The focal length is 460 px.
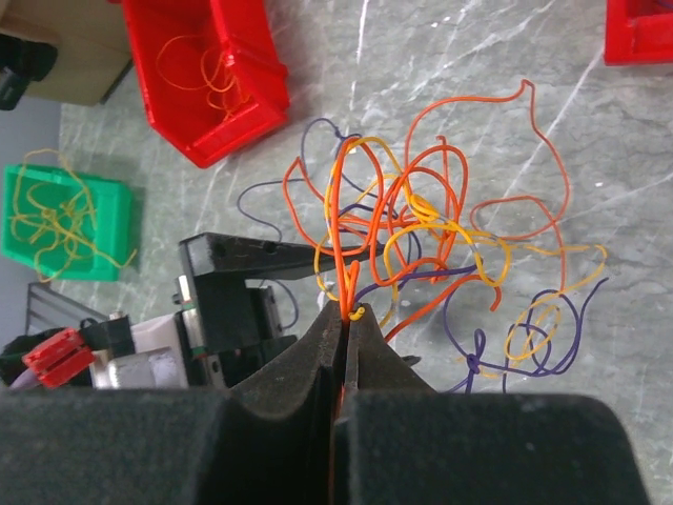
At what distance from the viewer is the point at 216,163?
470 mm

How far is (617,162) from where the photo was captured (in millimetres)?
291

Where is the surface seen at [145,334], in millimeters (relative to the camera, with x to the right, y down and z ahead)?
(-78, 33, 191)

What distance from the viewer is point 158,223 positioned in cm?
56.8

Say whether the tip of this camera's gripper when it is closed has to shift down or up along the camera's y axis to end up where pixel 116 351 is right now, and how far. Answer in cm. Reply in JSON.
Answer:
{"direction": "down", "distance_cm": 2.0}

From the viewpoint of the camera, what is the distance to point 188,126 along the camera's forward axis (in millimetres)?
467

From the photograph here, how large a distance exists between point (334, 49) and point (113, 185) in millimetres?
314

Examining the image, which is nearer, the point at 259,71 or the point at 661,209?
the point at 661,209

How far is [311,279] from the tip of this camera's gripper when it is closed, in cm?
29.1

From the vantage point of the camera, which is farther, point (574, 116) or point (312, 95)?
point (312, 95)

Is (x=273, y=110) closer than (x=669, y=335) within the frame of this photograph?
No

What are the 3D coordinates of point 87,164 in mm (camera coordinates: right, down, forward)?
(-343, -122, 651)

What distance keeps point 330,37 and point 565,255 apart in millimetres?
280

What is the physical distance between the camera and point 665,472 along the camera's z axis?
28.2 centimetres

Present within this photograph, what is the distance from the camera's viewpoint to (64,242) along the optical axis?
0.625m

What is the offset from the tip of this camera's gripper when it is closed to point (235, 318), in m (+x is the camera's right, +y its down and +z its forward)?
(-0.059, 0.018, 0.104)

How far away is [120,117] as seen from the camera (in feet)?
1.981

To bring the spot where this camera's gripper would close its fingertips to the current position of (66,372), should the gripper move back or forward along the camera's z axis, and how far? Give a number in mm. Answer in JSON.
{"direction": "forward", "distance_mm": 26}

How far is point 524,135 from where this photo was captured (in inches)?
12.76

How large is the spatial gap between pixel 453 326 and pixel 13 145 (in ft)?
2.268

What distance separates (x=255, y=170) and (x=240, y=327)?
25.6cm

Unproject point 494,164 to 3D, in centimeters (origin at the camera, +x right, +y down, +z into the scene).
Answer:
(12.0, -6.6, 33.7)

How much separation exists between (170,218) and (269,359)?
0.342 m

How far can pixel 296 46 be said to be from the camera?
43.9 centimetres

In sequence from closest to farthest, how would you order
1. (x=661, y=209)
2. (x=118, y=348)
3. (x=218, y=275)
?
(x=118, y=348)
(x=218, y=275)
(x=661, y=209)

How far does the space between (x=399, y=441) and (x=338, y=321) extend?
0.088 meters

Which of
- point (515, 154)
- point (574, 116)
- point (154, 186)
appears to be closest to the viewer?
point (574, 116)
